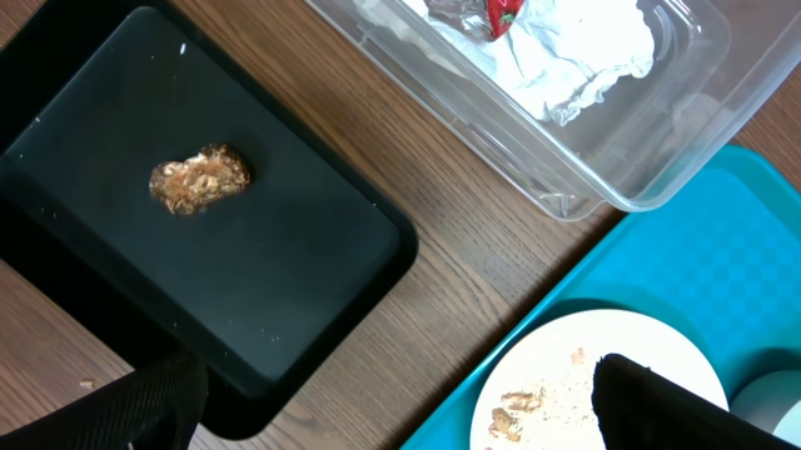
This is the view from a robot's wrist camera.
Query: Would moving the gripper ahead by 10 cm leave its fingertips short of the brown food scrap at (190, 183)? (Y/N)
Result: Y
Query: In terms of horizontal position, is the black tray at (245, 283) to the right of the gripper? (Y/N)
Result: N
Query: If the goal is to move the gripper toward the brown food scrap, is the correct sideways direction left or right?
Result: left
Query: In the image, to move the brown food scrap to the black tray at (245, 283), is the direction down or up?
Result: down
